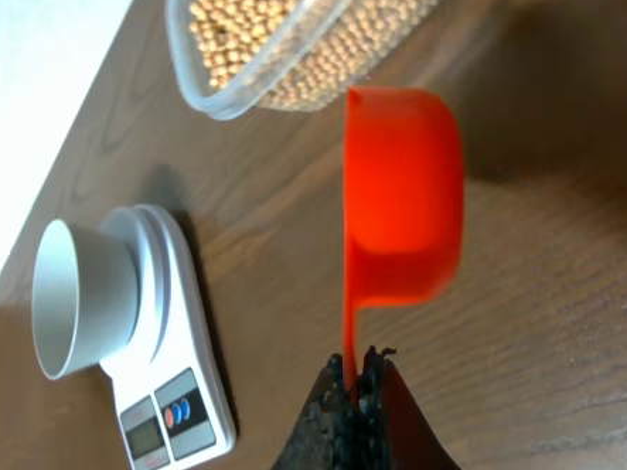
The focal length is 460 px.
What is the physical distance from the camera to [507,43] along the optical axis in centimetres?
19.3

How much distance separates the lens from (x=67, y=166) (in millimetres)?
648

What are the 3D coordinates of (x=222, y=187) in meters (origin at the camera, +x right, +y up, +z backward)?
(-0.068, 0.036, -0.355)

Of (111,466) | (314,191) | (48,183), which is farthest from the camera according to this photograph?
(48,183)

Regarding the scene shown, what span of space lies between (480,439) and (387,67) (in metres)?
0.19

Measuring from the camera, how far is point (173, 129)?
42.0 centimetres

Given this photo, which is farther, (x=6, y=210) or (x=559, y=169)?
(x=6, y=210)

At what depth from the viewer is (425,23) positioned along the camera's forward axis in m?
0.23

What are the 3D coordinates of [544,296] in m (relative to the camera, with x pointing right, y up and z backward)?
(0.092, -0.025, -0.176)

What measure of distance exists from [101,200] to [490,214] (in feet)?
1.56

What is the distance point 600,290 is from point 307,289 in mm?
160

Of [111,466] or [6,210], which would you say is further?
[6,210]

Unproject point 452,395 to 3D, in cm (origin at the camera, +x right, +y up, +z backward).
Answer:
(6.3, -7.3, -20.4)

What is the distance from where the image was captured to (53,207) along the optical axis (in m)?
0.69

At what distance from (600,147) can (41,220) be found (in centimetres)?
77.0

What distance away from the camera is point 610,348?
158mm

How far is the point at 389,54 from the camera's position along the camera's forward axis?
241 millimetres

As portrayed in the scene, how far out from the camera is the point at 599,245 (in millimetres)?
163

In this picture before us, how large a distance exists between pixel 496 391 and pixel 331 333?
0.324 feet

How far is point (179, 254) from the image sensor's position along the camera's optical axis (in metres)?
0.36

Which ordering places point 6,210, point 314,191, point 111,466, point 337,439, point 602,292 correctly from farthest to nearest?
point 6,210
point 111,466
point 314,191
point 602,292
point 337,439

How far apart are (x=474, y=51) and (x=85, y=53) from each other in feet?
1.64
